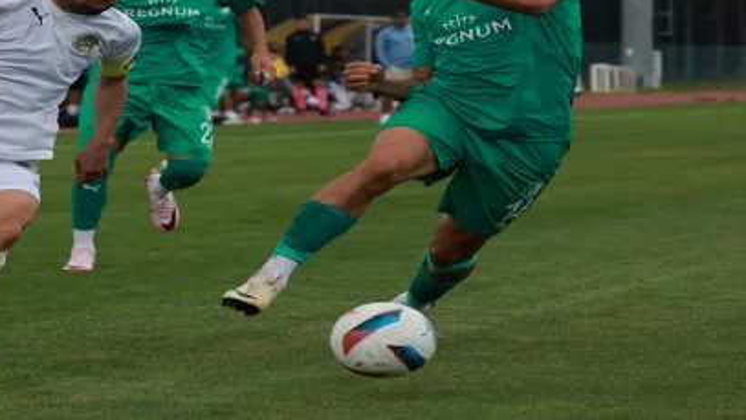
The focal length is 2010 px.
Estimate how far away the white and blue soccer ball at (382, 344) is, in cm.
722.3
